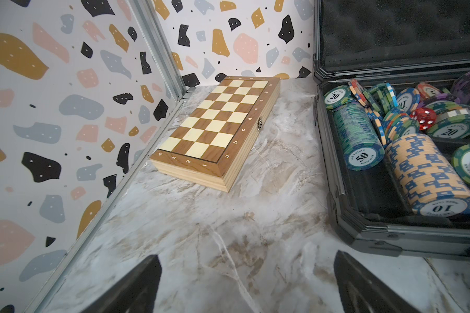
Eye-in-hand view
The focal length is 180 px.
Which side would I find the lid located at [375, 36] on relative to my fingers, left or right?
right

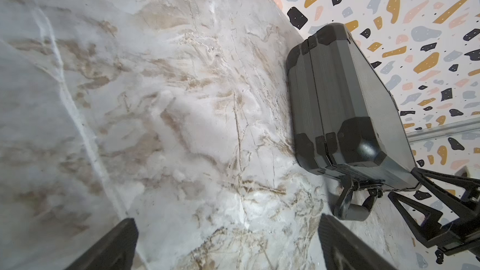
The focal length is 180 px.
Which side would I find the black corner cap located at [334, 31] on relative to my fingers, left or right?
right

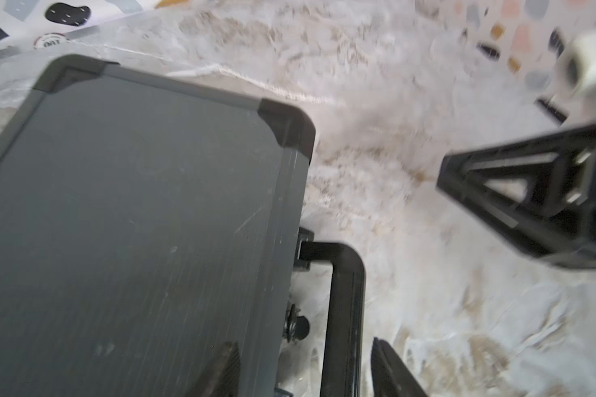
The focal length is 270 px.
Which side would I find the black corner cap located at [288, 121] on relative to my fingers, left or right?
left

